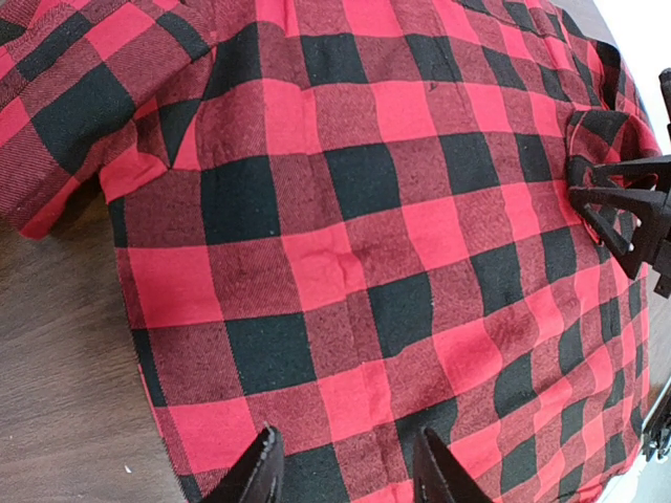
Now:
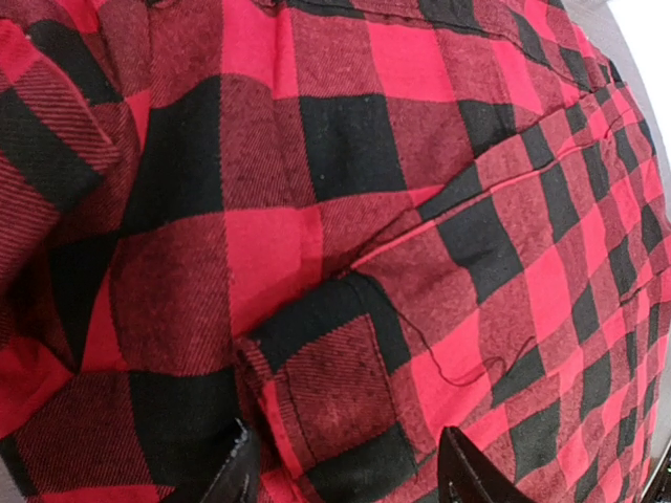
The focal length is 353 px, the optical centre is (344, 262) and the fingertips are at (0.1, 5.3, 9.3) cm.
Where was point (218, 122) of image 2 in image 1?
[257, 41]
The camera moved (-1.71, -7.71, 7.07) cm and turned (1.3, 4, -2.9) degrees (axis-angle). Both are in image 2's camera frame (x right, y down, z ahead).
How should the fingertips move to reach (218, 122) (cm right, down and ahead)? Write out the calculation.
Match in image 1: (257, 41)
Lens distortion: too large to triangulate
Depth ≈ 8.7 cm
Right of the camera ≈ -3.4 cm
Down from the camera ≈ -3.8 cm
Offset = (right, down, depth) - fingertips = (-3.4, -3.8, 8.7) - (0.1, 5.3, 9.3) = (-3.5, -9.1, -0.6) cm
Would the fingertips close on that exact spot? no
